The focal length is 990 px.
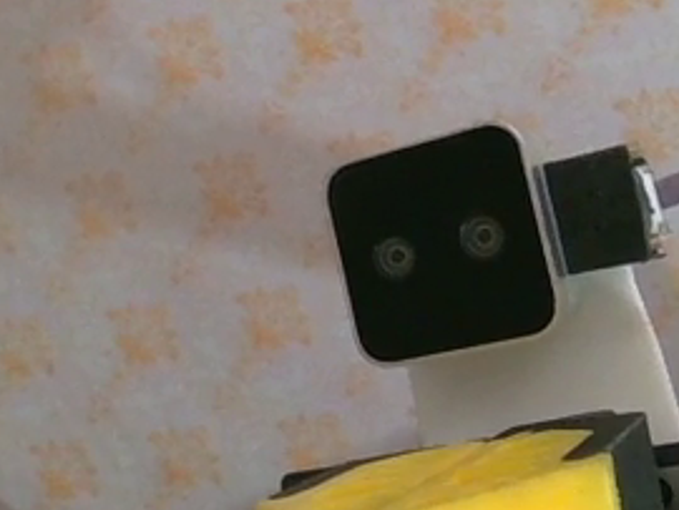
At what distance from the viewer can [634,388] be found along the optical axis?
7.58 inches

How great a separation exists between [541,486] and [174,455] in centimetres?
63.1

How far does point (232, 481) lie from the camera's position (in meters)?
0.710

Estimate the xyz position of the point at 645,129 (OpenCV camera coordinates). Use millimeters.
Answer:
(192, -79, 619)

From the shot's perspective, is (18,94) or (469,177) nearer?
(469,177)

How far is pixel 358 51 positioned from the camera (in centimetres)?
64.0

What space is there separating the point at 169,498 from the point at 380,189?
1.879ft

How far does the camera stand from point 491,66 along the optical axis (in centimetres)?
62.7

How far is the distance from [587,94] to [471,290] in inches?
18.17

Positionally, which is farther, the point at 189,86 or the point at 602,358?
the point at 189,86

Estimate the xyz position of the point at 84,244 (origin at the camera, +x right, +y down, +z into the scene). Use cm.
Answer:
(-17.9, -0.7, 69.6)

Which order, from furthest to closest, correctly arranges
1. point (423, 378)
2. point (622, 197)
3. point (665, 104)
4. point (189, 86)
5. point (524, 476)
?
1. point (189, 86)
2. point (665, 104)
3. point (423, 378)
4. point (622, 197)
5. point (524, 476)

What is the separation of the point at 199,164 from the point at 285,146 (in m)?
0.061

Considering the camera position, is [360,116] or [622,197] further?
[360,116]

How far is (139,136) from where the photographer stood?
0.675 m

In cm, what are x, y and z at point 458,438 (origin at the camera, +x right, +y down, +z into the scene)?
(2.5, 3.8, 20.5)

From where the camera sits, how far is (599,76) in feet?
2.025

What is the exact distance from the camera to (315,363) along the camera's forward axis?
683 millimetres

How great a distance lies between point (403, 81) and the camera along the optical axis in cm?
63.9

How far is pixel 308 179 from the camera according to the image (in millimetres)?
661

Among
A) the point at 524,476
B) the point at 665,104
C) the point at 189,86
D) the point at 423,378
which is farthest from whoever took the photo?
the point at 189,86

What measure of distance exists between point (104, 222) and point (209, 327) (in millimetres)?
104

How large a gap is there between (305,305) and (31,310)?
0.202m
